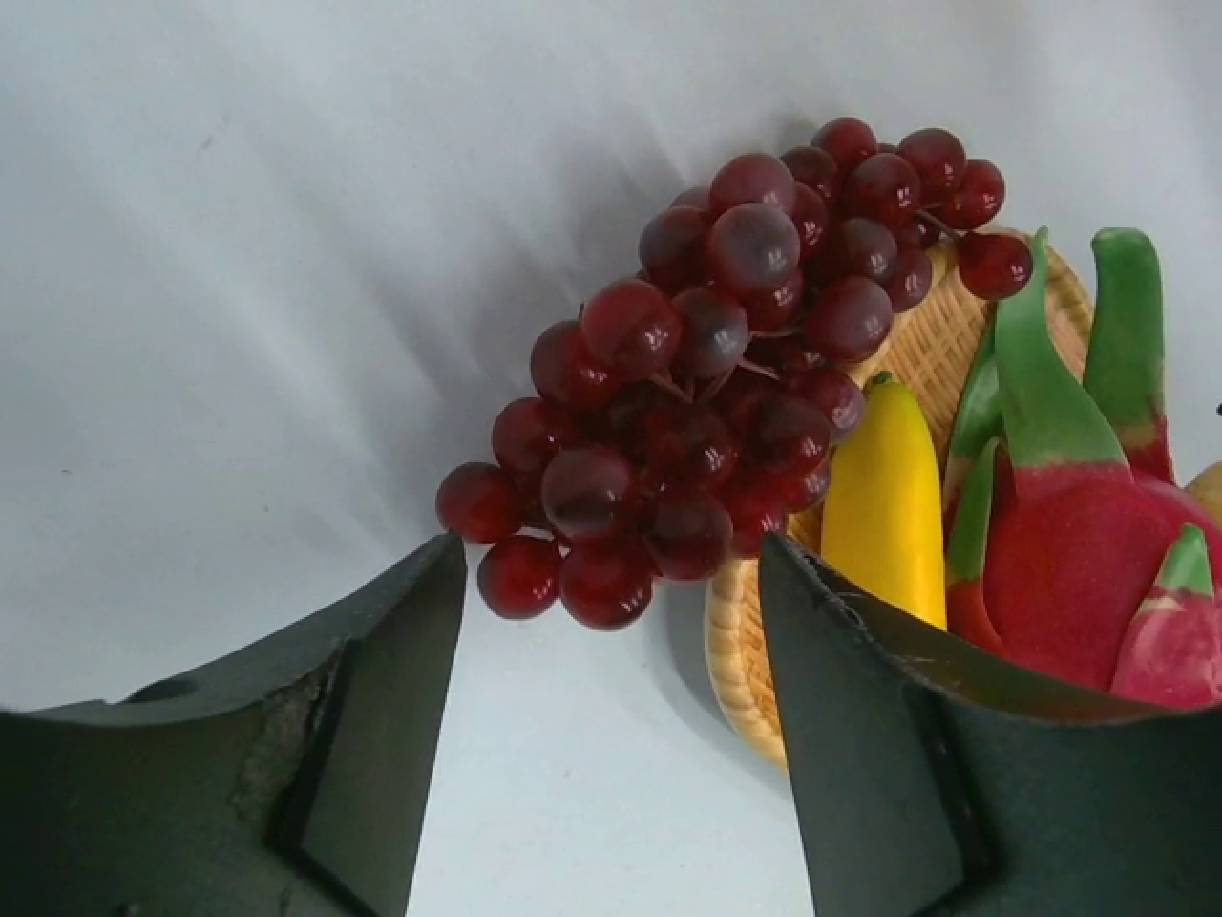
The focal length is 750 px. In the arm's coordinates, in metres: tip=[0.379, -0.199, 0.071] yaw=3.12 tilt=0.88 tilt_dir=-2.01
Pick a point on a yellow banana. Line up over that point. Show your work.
Yellow banana: at (881, 539)
Spot straight below the gripper: (586, 542)
Gap right in the image ≈ 0.098 m
Gap up in the image ≈ -0.011 m
Image right, in the arm's axes = (cos(yaw), sin(yaw)) = (cos(3.12), sin(3.12)) = (-1.000, 0.022)
Image up, in the arm's axes = (-sin(yaw), cos(yaw)) = (-0.022, -1.000)
Move = gap right · image right + gap up · image up = 0.098 · (-1.000, 0.022) + (-0.011) · (-0.022, -1.000) = (-0.098, 0.013) m
Target = tip + move = (0.379, -0.199) + (-0.098, 0.013) = (0.281, -0.186) m
Length of the move = √((-0.098)² + 0.013²) = 0.099 m
Lined up to begin with (within 0.02 m)? 0.099 ≥ 0.02, so no
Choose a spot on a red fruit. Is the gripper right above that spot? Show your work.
Red fruit: at (482, 505)
Spot straight below the gripper: (586, 542)
Gap right in the image ≈ -0.015 m
Gap up in the image ≈ 0.006 m
Image right, in the arm's axes = (cos(yaw), sin(yaw)) = (cos(3.12), sin(3.12)) = (-1.000, 0.022)
Image up, in the arm's axes = (-sin(yaw), cos(yaw)) = (-0.022, -1.000)
Move = gap right · image right + gap up · image up = -0.015 · (-1.000, 0.022) + 0.006 · (-0.022, -1.000) = (0.015, -0.006) m
Target = tip + move = (0.379, -0.199) + (0.015, -0.006) = (0.394, -0.205) m
Length of the move = √(0.015² + (-0.006)²) = 0.016 m
Lined up (within 0.02 m)? 0.016 < 0.02, so yes
